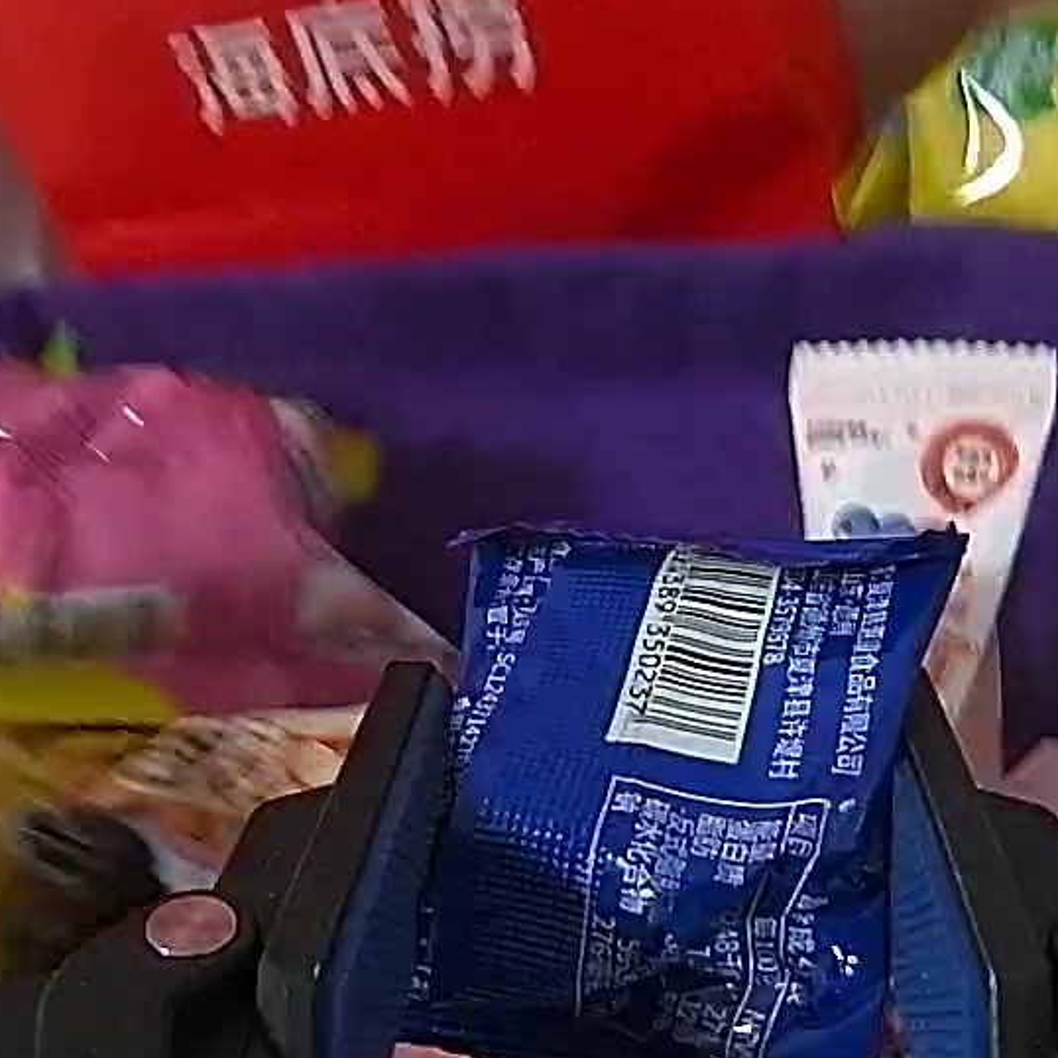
Does moving the barcode rightward, as the camera sees it, eat into the gap between it and the yellow packet located at (1027,115)?

yes

Setting something down next to the yellow packet located at (1027,115) but not between the yellow packet located at (1027,115) and the barcode, which side of the yellow packet located at (1027,115) should it go, left or right?

right

